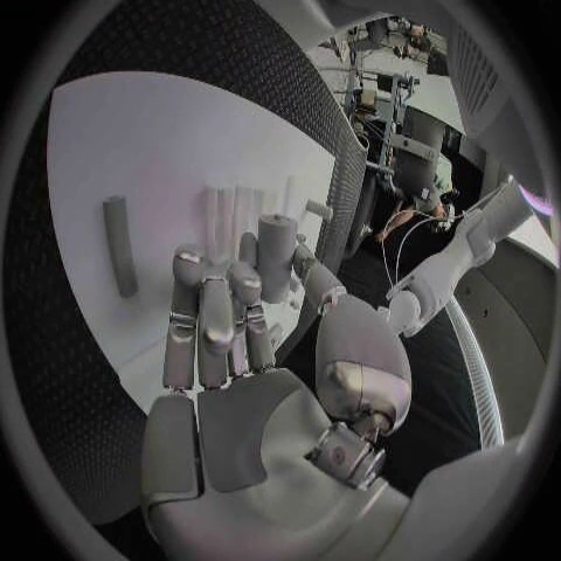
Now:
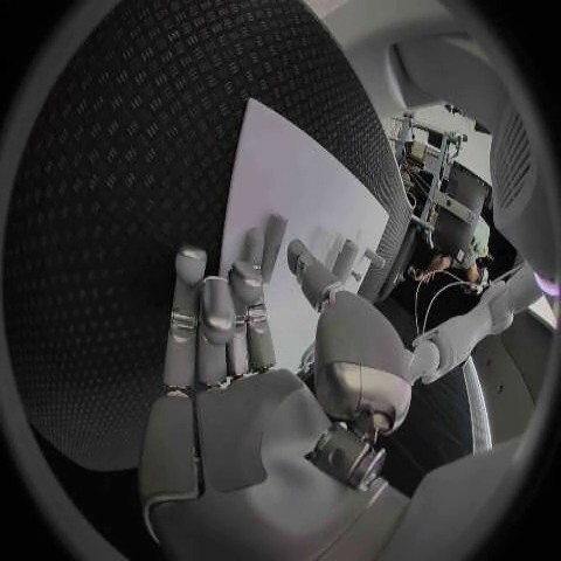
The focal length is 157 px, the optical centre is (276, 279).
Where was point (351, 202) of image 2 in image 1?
[263, 143]
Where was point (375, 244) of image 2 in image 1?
[325, 196]
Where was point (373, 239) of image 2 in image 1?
[318, 189]
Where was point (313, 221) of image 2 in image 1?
[194, 182]
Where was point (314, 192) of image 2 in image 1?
[182, 141]
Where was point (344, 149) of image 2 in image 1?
[228, 71]
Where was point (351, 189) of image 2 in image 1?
[258, 125]
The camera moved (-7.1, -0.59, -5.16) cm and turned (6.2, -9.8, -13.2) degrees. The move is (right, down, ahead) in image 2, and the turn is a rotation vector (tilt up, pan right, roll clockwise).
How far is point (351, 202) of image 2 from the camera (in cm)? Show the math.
Match in image 1: (263, 143)
Lens distortion: too large to triangulate
Depth ≈ 19.8 cm
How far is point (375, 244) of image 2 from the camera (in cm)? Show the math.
Match in image 1: (325, 196)
Lens distortion: too large to triangulate
Depth ≈ 33.8 cm
